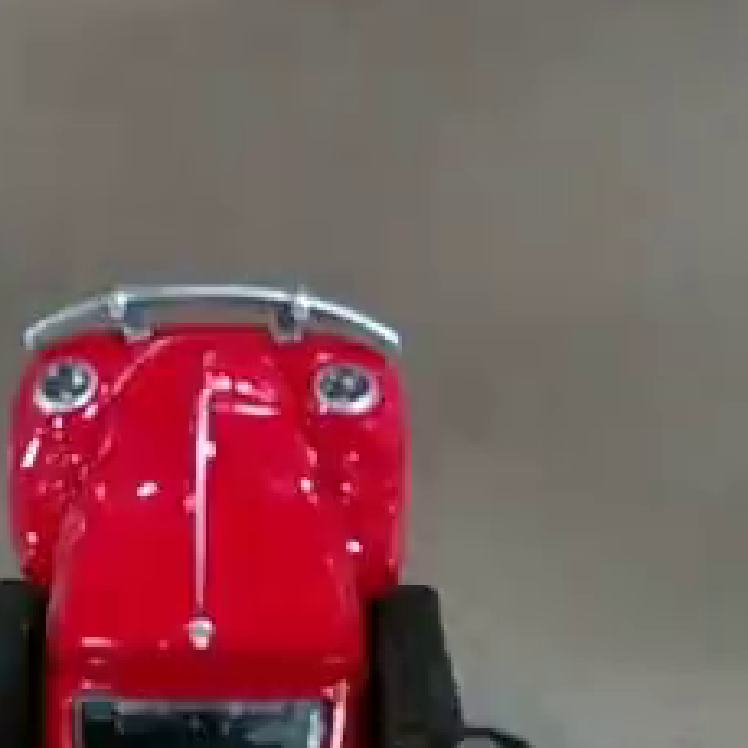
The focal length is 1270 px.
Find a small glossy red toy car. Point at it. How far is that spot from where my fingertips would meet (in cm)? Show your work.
Where the fingertips would meet: at (219, 648), depth ≈ 15.6 cm
Small glossy red toy car: at (204, 455), depth ≈ 13.5 cm
Ahead = object depth - fingertip depth = 13.5 - 15.6 = -2.1 cm
Right of the fingertips ≈ -0.1 cm
Down from the fingertips ≈ -2.7 cm
Distance = √(ahead² + right² + down²) = √((-2.1)² + (-0.1)² + (-2.7)²) = 3.4 cm
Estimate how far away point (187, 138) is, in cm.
40.4
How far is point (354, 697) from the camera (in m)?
0.128
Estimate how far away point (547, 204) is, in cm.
41.4
